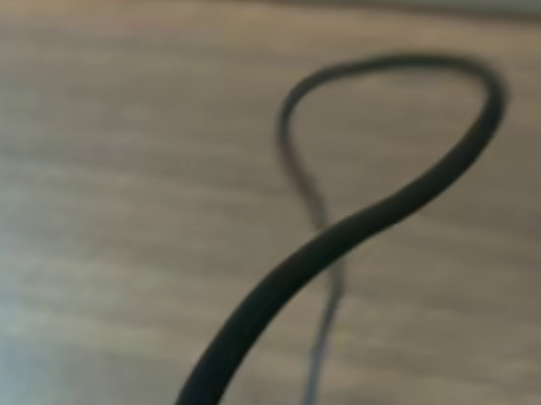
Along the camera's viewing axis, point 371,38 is 16 in out.
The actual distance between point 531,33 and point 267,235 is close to 6 in.
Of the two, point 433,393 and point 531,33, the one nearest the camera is point 433,393.
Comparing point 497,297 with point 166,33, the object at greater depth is point 166,33.
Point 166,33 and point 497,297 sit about 8 in from each other.
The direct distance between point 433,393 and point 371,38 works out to 6 in.
